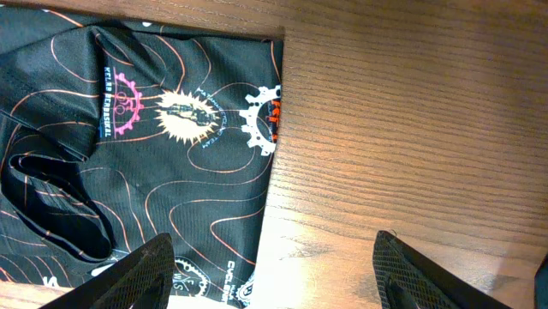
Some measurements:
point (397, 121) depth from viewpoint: 7 inches
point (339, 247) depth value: 8 inches
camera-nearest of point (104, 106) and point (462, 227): Point (104, 106)
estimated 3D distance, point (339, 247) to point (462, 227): 4 inches
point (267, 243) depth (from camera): 8 inches
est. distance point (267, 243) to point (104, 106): 6 inches
